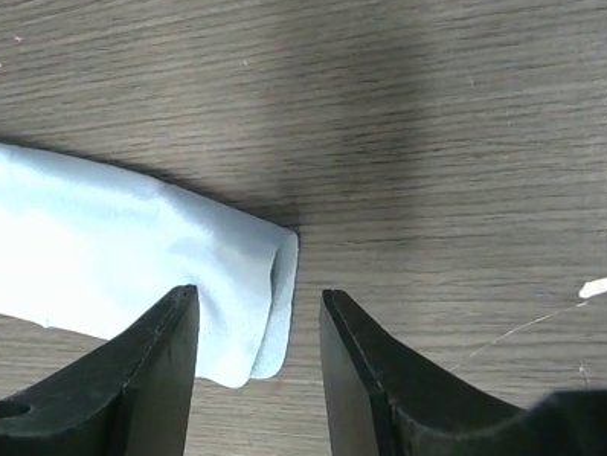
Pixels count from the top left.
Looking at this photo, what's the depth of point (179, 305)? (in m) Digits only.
0.128
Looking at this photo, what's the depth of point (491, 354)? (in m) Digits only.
0.174
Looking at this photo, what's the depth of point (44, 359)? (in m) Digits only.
0.220
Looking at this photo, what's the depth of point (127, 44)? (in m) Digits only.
0.162
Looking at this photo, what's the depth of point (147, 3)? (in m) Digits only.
0.157
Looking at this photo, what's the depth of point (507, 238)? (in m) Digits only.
0.160
